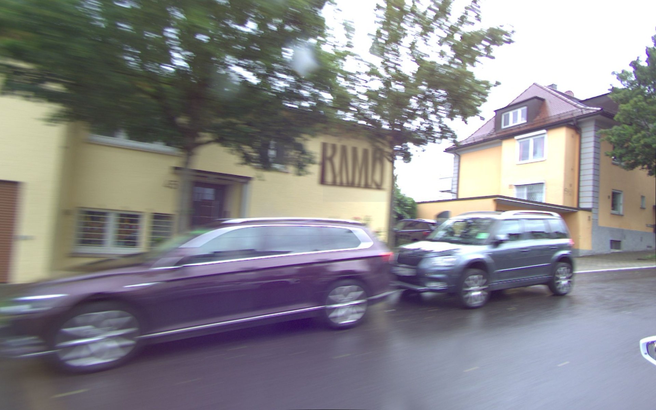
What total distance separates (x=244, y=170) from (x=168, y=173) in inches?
90.4

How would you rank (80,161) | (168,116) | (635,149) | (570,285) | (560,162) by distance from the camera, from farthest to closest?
1. (560,162)
2. (635,149)
3. (80,161)
4. (570,285)
5. (168,116)

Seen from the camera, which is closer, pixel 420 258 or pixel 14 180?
pixel 420 258

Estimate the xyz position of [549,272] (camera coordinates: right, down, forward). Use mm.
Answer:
(4515, 1288, 6926)

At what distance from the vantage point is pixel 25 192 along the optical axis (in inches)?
311

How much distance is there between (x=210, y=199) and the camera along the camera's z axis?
10771 millimetres

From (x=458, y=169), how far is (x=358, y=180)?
16.6 metres

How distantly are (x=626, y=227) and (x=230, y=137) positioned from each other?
23.9 m

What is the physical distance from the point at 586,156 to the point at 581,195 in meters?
2.10

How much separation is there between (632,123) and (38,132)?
23.3m

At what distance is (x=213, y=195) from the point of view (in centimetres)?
1081

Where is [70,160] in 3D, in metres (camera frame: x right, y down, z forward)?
(-7.02, -1.21, 9.10)

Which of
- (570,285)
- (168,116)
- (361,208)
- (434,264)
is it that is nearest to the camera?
(434,264)

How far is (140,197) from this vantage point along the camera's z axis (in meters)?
9.83

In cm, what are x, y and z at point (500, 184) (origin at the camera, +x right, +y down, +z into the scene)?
(1129, -148, 2235)

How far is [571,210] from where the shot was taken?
18235mm

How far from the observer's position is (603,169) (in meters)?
19.2

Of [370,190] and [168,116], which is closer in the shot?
[168,116]

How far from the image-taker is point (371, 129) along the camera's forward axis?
28.2 feet

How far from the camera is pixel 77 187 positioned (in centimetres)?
917

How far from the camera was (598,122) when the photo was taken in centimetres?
1890

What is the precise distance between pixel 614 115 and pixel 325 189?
15.3 metres

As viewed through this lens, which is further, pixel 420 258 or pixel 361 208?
pixel 361 208
